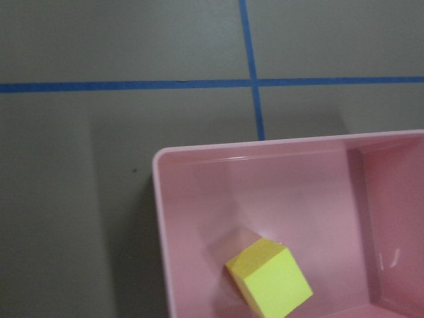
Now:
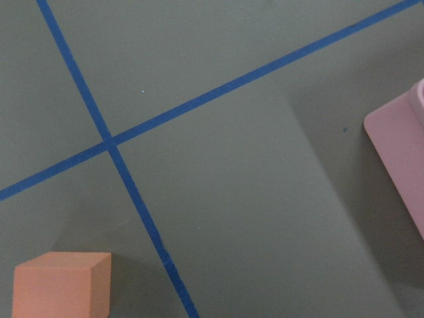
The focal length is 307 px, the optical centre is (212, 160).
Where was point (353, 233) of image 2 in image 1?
[103, 266]
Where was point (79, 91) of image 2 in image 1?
out of view
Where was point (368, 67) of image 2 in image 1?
[179, 123]
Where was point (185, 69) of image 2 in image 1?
out of view
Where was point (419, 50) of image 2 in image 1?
[230, 125]
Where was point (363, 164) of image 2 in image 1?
[139, 206]
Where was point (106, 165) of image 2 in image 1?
out of view
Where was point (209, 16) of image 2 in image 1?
[45, 17]
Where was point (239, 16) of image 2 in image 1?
[76, 29]
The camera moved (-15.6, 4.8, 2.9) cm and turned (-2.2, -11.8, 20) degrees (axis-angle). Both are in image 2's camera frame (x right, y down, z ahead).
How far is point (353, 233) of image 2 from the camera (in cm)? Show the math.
Match in image 1: (103, 266)
Lens distortion: small
Corrected for the turn = (103, 266) rotated by (2.2, 11.8, -20) degrees = (208, 268)
Disparity in x = 208 - 353 = -145 px
Pixels from centre = 208 - 212 = -4 px
Depth = (focal length * move right - pixels from centre * move ahead) / disparity = (307 * (-15.6) - (-4) * 2.9) / (-145) = (-4789.2 - (-11.6)) / (-145) = -4777.6 / (-145) = 32.9 cm
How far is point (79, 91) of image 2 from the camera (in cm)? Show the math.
Match in image 1: out of view, so can't triangulate
Estimated depth: about 32.6 cm
